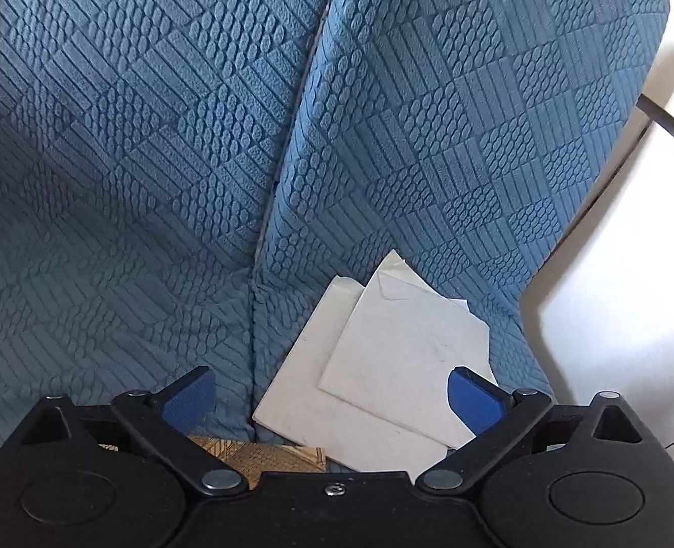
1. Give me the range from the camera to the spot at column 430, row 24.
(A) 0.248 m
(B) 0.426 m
(A)
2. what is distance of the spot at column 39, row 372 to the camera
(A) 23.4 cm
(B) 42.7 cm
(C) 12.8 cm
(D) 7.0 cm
(A)
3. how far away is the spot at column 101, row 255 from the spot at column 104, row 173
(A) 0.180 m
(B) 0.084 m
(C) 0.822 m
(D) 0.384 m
(B)
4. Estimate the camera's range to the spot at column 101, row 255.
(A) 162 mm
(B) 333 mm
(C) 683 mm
(B)
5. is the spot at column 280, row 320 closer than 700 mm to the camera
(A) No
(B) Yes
(B)
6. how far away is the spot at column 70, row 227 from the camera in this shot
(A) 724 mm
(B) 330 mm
(B)
